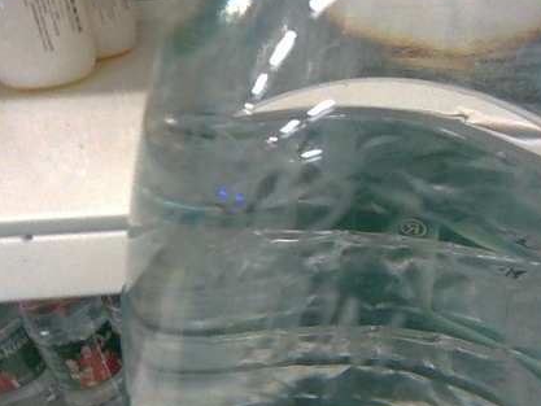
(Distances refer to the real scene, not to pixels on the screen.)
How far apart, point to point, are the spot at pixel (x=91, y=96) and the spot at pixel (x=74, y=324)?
around 17.4 centimeters
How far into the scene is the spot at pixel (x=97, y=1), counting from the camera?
around 35.9 centimeters
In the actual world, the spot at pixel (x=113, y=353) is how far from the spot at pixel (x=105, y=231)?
around 24.9 centimeters
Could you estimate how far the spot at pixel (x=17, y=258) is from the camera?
around 21.6 centimeters
